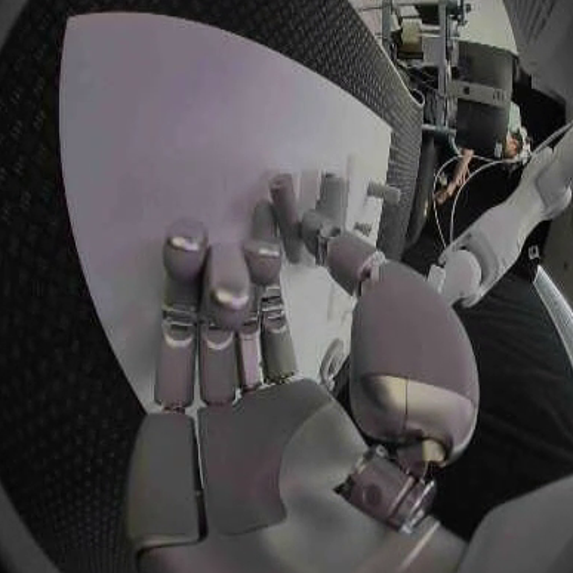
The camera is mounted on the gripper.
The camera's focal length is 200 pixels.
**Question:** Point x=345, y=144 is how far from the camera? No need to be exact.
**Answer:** 0.18 m

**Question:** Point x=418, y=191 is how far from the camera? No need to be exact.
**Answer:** 1.10 m

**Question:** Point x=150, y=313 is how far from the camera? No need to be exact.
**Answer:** 0.10 m

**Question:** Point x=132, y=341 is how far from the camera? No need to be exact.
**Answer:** 0.09 m

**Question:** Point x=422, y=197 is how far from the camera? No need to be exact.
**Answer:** 1.10 m

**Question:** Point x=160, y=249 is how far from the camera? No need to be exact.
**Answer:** 0.09 m

